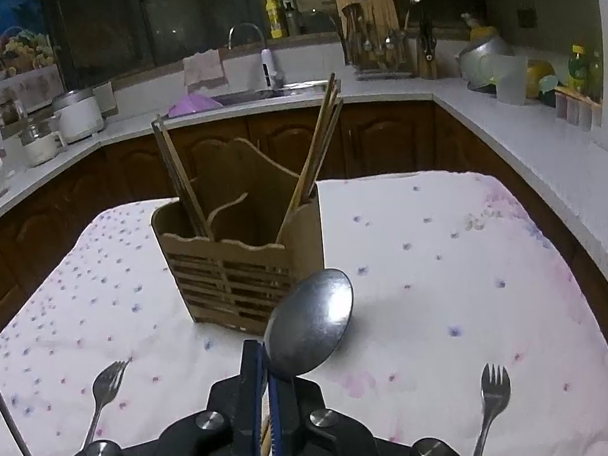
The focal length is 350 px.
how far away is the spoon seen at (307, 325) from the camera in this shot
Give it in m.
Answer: 0.105 m
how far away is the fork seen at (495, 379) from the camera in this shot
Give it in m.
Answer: 0.243 m
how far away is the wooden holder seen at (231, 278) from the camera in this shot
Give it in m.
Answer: 0.323 m
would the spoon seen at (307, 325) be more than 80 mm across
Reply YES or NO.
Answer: NO
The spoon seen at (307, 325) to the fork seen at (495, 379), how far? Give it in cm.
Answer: 25.0 cm
